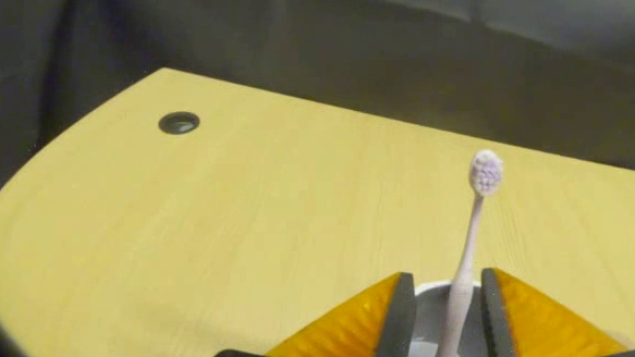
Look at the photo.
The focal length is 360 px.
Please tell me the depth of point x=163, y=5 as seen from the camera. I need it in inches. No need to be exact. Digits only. 21
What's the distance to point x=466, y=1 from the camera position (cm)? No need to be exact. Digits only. 40
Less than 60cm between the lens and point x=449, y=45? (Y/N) Y
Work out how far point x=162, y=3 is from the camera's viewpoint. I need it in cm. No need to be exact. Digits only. 52
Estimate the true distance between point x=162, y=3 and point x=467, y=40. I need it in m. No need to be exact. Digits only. 0.54
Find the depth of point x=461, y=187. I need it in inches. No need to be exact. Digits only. 16
